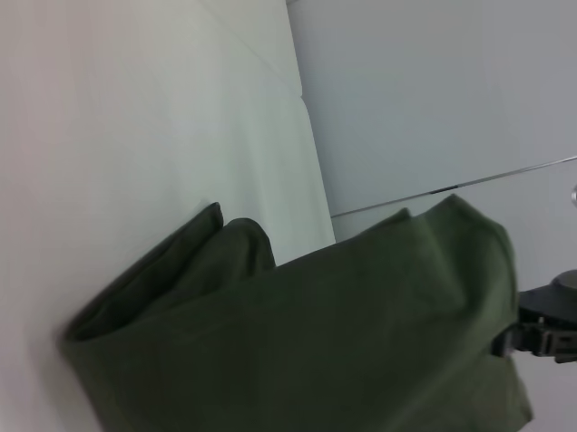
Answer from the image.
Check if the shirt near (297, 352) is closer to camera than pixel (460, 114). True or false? True
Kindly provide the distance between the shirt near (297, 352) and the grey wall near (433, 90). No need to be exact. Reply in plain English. About 0.69 m.
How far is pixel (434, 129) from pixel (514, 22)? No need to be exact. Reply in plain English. Roughly 0.19 m.
